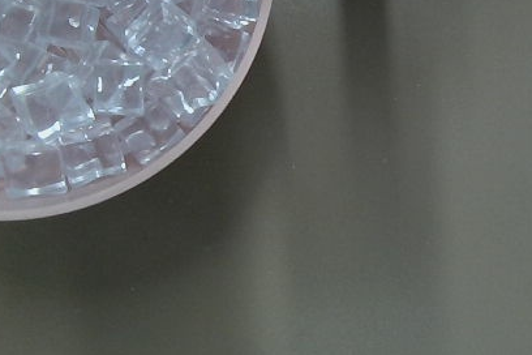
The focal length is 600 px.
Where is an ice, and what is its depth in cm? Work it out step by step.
Position in the image: (51, 107)
Edge pixels: (20, 117), (82, 93)
Size in the image = √((82 − 20)² + (117 − 93)²) = 66 px
Real size ≈ 2.7 cm
Distance = focal length × real size ÷ size in the image = 600 × 2.7 ÷ 66 = 24.5 cm
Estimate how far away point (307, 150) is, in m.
0.322
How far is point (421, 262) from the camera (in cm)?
32.1
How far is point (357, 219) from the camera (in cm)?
32.1
